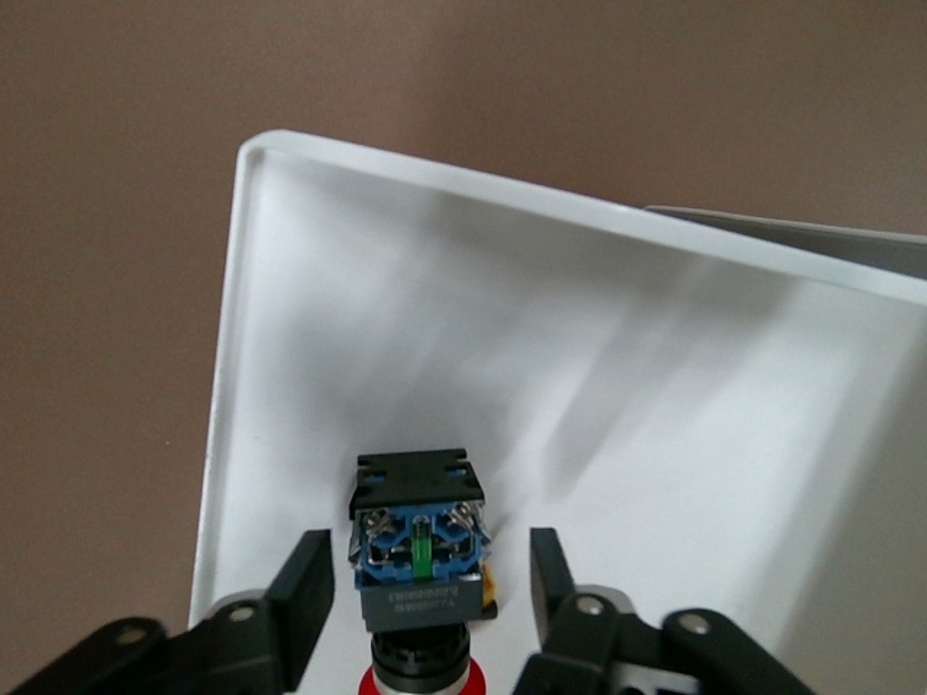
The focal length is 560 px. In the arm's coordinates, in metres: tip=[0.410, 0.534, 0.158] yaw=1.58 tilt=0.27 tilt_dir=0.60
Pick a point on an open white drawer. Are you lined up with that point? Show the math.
Open white drawer: at (433, 332)
Where the gripper would land: (430, 553)
Gap right in the picture ~ 0.006 m
Gap up in the picture ~ 0.062 m
Picture right, in the arm's axes = (cos(yaw), sin(yaw)) = (cos(1.58), sin(1.58)) = (-0.009, 1.000)
Picture up, in the arm's axes = (-sin(yaw), cos(yaw)) = (-1.000, -0.009)
Move = gap right * picture right + gap up * picture up = 0.006 * (-0.009, 1.000) + 0.062 * (-1.000, -0.009) = (-0.062, 0.005) m
New position = tip + move = (0.410, 0.534) + (-0.062, 0.005) = (0.348, 0.539) m
Length of the move = sqrt((-0.062)**2 + 0.005**2) = 0.062 m
Lined up (within 0.02 m)? 0.062 >= 0.02, so no
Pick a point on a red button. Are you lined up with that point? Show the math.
Red button: at (419, 581)
Where the gripper would land: (430, 553)
Gap right in the picture ~ -0.004 m
Gap up in the picture ~ 0.003 m
Picture right, in the arm's axes = (cos(yaw), sin(yaw)) = (cos(1.58), sin(1.58)) = (-0.009, 1.000)
Picture up, in the arm's axes = (-sin(yaw), cos(yaw)) = (-1.000, -0.009)
Move = gap right * picture right + gap up * picture up = -0.004 * (-0.009, 1.000) + 0.003 * (-1.000, -0.009) = (-0.003, -0.004) m
New position = tip + move = (0.410, 0.534) + (-0.003, -0.004) = (0.407, 0.530) m
Length of the move = sqrt((-0.003)**2 + (-0.004)**2) = 0.005 m
Lined up (within 0.02 m)? 0.005 < 0.02, so yes
